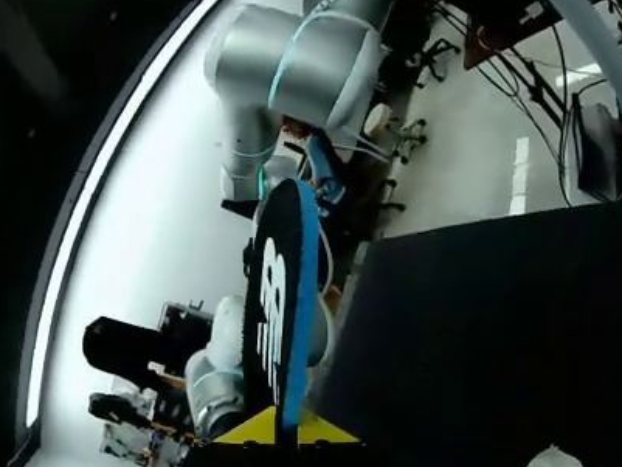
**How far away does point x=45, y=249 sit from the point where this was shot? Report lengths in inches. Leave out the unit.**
88.1

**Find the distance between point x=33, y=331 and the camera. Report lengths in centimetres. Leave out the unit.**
207.0

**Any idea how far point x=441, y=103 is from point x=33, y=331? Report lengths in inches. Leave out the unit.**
163.4

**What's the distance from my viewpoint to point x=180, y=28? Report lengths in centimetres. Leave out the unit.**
284.7

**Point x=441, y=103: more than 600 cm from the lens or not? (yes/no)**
no

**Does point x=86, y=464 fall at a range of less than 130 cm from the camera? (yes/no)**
no

